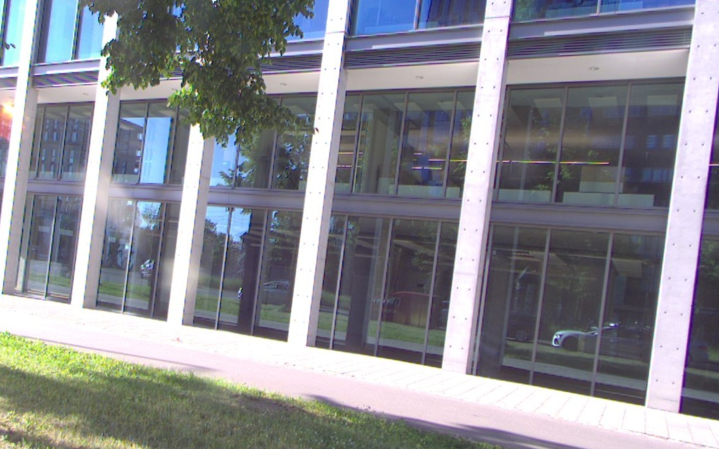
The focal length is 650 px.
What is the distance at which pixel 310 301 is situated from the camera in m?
15.3

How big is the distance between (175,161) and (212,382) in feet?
48.1

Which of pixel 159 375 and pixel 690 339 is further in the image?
pixel 690 339

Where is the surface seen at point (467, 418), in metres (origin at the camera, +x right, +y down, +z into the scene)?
(1.48, 2.62, 9.20)

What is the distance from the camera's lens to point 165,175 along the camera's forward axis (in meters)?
22.0

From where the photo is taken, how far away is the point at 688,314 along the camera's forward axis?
1253 centimetres

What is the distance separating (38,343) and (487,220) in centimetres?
930

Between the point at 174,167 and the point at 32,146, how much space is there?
4.75 meters

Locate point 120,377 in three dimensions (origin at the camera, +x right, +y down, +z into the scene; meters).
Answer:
(-3.20, 1.97, 8.19)

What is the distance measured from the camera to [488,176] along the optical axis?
46.6ft

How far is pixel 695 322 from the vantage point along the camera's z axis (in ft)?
46.8

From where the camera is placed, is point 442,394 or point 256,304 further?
point 256,304

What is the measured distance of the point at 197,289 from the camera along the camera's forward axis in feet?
56.3

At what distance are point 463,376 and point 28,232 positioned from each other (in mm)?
19313

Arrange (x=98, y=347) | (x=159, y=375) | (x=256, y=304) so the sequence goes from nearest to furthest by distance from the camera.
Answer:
(x=159, y=375) → (x=98, y=347) → (x=256, y=304)

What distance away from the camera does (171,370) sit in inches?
358

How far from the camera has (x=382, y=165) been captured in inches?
748

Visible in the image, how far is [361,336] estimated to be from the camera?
18.5 m

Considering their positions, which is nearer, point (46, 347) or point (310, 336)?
point (46, 347)

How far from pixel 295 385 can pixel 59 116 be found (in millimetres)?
18824

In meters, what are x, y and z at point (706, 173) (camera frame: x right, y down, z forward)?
(6.07, -0.82, 12.77)

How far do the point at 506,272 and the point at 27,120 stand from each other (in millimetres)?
15560

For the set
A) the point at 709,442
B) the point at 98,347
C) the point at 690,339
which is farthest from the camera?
the point at 690,339
